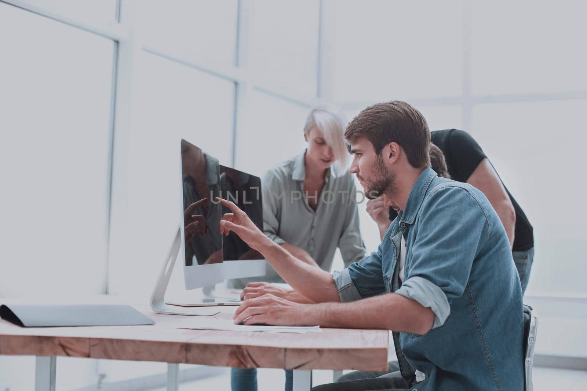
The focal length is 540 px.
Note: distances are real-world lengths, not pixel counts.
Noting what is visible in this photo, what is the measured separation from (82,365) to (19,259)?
0.65 meters

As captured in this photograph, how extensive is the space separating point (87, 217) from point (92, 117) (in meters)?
0.54

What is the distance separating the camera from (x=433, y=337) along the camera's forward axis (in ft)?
3.78

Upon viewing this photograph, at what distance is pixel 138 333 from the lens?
1038 millimetres

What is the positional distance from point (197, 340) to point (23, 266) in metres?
1.93

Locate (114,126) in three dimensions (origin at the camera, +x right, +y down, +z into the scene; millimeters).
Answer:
(-994, -381, 2990)

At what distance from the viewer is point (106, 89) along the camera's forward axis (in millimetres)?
2955

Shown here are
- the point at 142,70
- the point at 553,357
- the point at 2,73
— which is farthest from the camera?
the point at 553,357

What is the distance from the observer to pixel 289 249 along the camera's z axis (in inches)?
92.2

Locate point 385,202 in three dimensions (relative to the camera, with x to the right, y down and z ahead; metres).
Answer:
(0.29, 0.02, 1.71)

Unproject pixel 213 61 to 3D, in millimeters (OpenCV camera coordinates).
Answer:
(-537, -896, 3602)

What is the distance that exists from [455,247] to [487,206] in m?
0.14

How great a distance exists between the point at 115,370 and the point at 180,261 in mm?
700

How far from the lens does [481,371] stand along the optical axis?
112cm

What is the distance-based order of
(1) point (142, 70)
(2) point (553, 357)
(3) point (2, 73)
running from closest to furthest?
(3) point (2, 73), (1) point (142, 70), (2) point (553, 357)

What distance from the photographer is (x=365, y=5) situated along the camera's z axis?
4.77m

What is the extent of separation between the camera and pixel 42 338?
0.98m

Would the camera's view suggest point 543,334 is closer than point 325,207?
No

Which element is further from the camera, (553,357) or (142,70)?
(553,357)

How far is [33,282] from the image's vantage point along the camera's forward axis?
257 cm

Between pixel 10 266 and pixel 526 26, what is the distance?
13.2 feet

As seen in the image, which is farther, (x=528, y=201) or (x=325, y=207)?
(x=528, y=201)

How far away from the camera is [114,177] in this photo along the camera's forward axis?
9.75 ft
